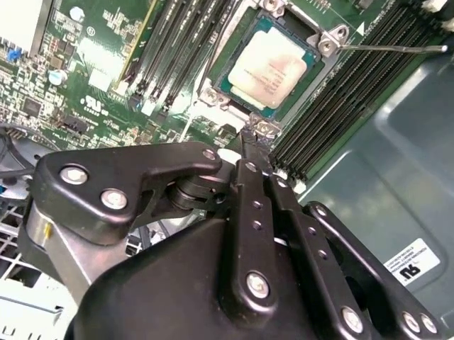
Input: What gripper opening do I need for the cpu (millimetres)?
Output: The real width of the cpu is roughly 43 mm.
